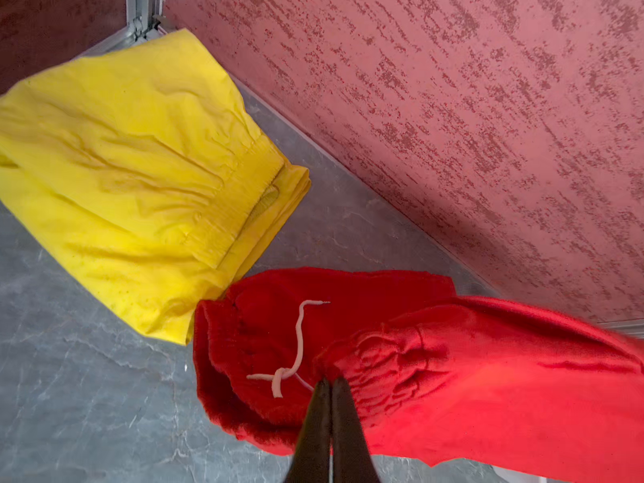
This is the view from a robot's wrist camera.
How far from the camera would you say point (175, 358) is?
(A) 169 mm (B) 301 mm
B
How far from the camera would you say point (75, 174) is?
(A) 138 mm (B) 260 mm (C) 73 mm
B
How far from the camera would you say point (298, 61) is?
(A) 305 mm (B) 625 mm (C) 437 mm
C
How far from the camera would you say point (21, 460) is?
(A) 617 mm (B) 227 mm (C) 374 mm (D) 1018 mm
B
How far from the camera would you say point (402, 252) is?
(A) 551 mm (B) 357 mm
A
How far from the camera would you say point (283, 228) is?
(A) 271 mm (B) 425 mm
B
